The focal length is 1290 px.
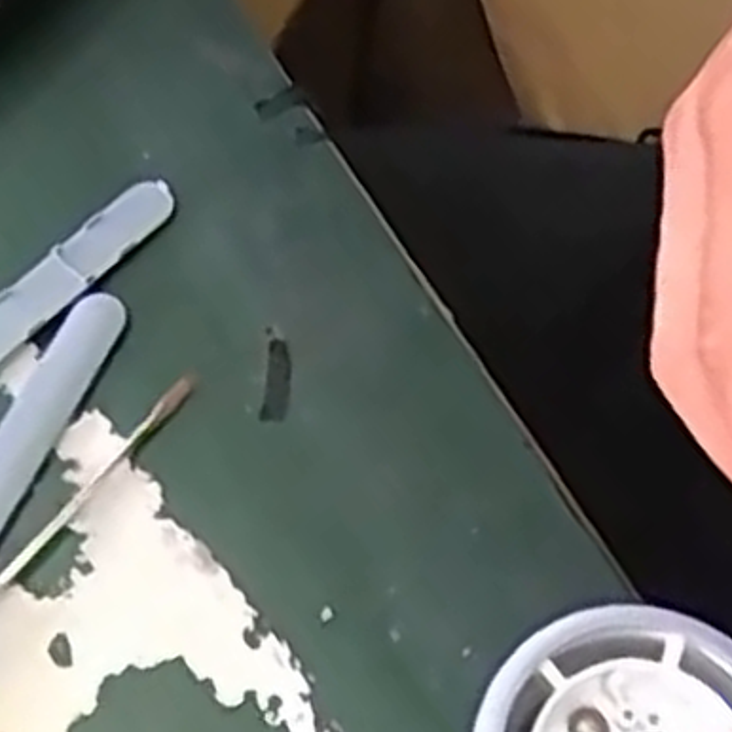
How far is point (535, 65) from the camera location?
62.2 cm

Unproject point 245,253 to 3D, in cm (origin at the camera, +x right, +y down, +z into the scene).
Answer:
(-3.3, -3.0, 34.6)

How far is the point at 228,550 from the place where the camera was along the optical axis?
309mm

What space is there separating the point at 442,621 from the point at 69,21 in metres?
0.21

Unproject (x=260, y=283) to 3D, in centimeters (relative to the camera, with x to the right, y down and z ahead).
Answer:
(-2.8, -2.2, 34.1)

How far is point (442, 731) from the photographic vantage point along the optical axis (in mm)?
291

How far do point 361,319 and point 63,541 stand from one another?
92 mm

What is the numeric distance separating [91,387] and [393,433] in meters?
0.08

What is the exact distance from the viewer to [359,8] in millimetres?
604

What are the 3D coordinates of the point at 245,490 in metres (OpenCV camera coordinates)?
(-0.029, 0.030, 0.316)

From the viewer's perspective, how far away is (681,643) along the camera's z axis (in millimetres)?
247

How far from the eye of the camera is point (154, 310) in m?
0.34

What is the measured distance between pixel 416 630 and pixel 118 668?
6.8 centimetres

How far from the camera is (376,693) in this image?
295 millimetres

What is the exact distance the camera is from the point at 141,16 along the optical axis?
0.39 meters

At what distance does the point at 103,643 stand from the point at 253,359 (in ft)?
0.26

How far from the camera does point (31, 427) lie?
32.0cm
